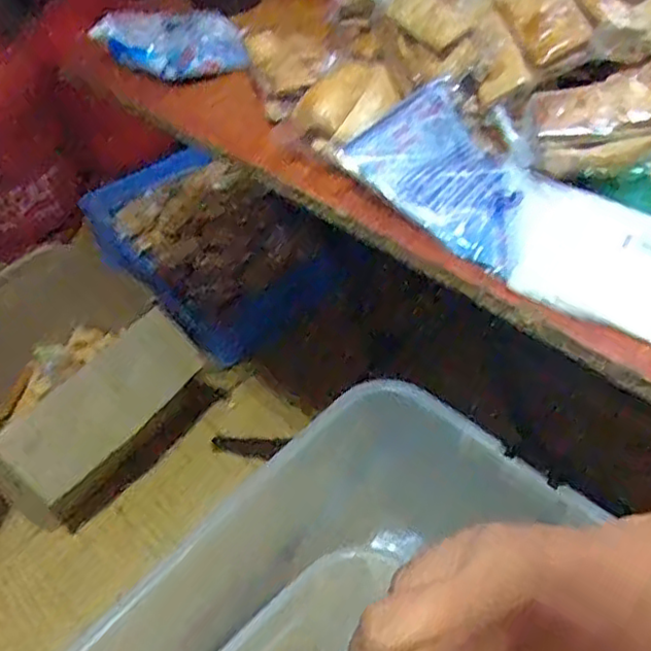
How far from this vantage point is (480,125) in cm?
50.9

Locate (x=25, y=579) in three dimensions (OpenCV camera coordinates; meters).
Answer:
(-0.461, 0.390, 1.092)

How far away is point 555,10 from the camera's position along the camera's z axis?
0.494 m

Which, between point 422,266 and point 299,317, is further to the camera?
point 299,317

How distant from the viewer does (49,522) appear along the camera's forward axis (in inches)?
44.27

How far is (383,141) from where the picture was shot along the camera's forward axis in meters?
0.481

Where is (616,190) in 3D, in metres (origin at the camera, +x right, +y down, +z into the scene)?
(0.211, -0.098, 0.487)

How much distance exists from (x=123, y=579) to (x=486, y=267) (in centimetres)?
91.5

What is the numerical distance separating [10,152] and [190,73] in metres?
0.915

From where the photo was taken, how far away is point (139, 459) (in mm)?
1182

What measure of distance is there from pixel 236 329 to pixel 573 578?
3.782 ft

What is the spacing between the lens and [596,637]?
0.701 feet

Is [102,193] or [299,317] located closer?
[299,317]

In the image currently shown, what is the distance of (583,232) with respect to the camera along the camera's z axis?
46.3 cm

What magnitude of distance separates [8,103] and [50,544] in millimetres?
830

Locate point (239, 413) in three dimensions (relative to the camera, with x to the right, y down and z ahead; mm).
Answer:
(-152, 156, 1236)

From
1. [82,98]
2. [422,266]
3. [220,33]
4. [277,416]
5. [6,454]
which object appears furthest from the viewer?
[82,98]

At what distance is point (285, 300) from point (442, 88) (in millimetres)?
806

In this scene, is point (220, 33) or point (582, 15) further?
point (220, 33)

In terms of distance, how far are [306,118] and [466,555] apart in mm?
387

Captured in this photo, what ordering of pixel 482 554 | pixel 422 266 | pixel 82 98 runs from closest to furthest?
pixel 482 554
pixel 422 266
pixel 82 98

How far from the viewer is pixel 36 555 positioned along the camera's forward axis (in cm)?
110.8

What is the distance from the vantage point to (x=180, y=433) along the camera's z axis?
47.56 inches
